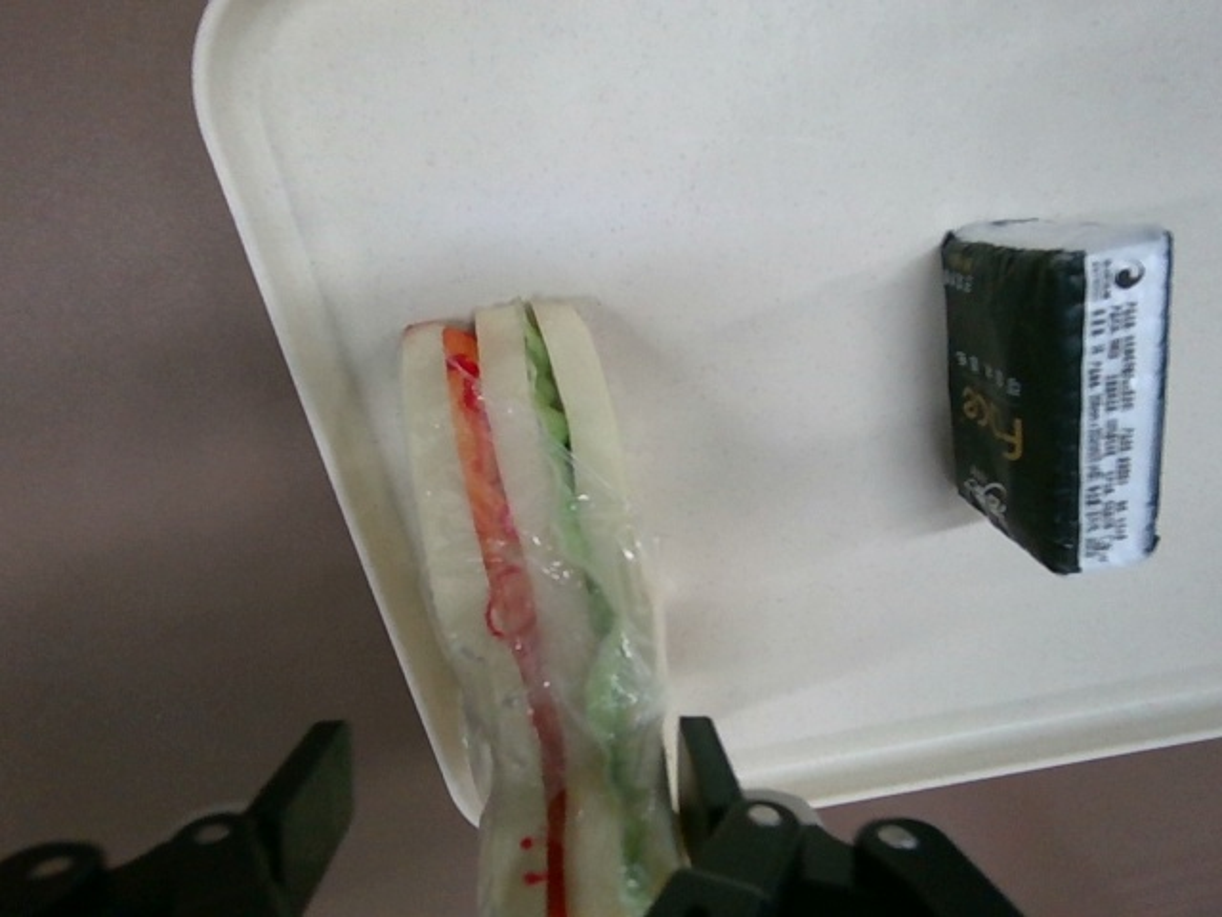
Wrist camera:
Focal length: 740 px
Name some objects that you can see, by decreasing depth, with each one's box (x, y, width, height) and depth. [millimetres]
1. white tray: [195, 0, 1027, 818], 191 mm
2. black tissue pack: [941, 220, 231, 353], 160 mm
3. wrapped sandwich: [401, 302, 277, 615], 154 mm

